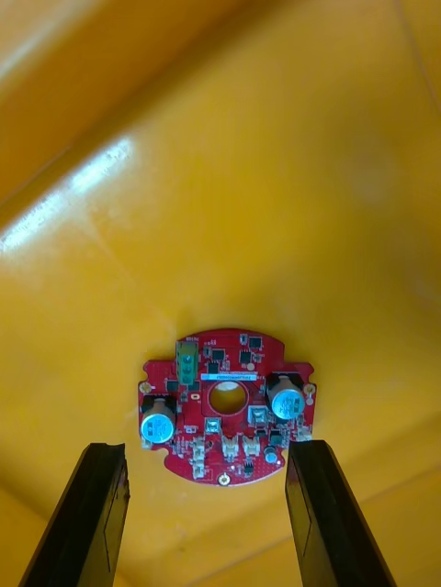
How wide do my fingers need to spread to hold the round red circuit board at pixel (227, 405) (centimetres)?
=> 9.1 cm.
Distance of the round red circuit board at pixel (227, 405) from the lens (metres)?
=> 0.189 m.
